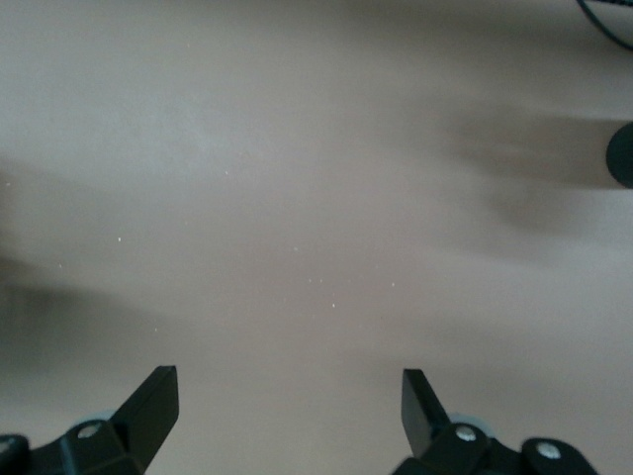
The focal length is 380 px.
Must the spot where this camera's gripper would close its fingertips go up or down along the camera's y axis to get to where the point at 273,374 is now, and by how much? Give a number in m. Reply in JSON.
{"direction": "down", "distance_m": 0.145}

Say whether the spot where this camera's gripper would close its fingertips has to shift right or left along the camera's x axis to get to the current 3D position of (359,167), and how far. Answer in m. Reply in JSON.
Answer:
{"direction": "right", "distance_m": 0.069}

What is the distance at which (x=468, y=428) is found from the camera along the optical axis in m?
0.10

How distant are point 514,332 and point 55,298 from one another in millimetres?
693

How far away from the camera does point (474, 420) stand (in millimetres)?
568

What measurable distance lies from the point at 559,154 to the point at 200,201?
519 millimetres

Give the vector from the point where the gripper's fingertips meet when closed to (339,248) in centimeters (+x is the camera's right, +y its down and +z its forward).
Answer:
(4.1, -4.5, 39.5)

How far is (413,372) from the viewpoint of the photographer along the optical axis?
0.454 ft

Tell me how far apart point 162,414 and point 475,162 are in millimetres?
522

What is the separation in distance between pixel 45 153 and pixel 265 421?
522 mm

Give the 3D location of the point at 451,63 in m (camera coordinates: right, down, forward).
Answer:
(0.186, -0.246, 0.534)

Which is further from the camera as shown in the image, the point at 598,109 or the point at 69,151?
the point at 69,151

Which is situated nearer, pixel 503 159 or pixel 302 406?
pixel 503 159

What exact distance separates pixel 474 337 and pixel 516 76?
0.38 metres

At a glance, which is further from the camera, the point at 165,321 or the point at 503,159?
the point at 165,321

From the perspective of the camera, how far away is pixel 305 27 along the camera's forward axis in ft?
1.77

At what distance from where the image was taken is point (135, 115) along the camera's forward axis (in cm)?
55.8

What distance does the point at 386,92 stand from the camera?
541 mm

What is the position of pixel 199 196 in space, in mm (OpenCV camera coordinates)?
(-176, -63, 562)

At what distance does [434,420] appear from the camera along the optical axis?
11.4 cm

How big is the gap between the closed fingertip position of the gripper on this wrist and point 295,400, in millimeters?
454

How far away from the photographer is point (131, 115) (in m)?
0.56

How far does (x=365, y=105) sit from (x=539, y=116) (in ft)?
0.81

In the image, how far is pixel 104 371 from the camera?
23.11 inches

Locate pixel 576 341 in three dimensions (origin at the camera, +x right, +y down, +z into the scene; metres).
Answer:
(0.376, 0.150, 0.554)
